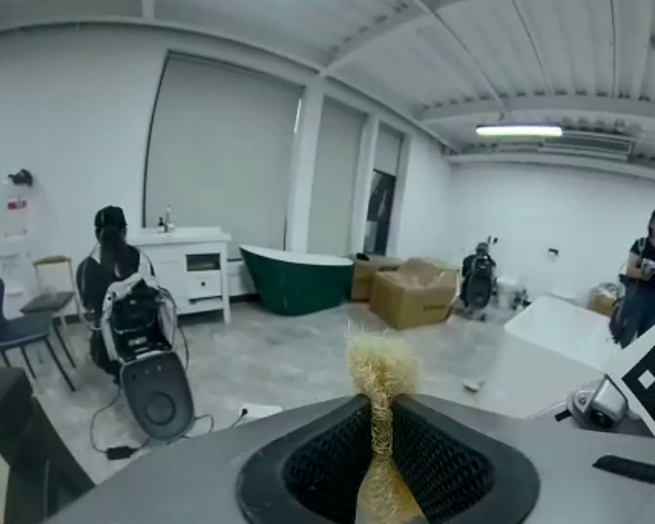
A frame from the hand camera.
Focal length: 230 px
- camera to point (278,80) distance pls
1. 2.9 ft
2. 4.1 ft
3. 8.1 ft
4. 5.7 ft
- 3.
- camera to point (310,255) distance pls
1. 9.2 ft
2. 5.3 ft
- 1.
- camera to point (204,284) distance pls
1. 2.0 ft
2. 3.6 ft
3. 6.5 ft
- 3.
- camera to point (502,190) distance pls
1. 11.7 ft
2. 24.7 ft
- 1.
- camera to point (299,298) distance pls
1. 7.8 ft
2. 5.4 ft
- 1.
